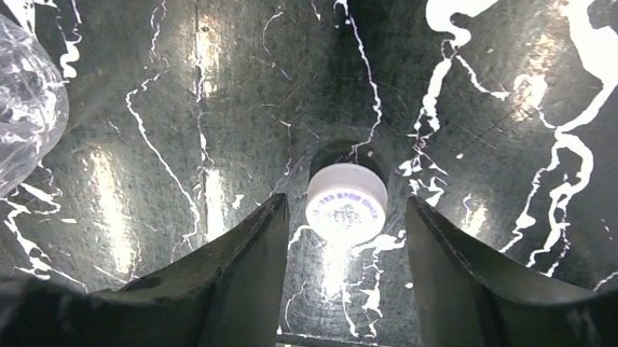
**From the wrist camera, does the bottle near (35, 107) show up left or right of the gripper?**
Left.

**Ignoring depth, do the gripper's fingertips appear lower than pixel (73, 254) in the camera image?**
No.

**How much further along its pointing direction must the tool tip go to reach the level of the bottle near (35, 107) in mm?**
26 mm.

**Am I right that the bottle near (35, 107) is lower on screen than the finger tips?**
No.

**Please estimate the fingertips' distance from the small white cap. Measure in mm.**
4 mm.

